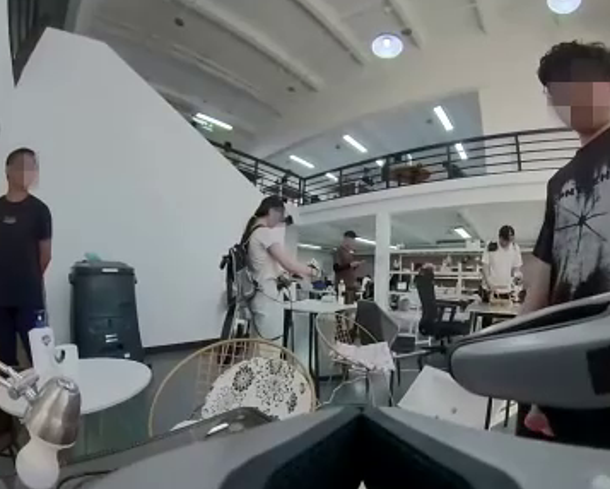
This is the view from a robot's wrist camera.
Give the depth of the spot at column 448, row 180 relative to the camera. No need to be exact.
Estimated at 381 cm.
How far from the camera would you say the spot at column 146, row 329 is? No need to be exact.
Maybe 261 cm.
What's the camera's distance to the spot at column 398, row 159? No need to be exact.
492 cm, roughly.
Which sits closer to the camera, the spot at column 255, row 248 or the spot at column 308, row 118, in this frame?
The spot at column 255, row 248 is nearer.
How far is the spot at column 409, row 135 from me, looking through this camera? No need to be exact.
Its depth is about 526 cm.
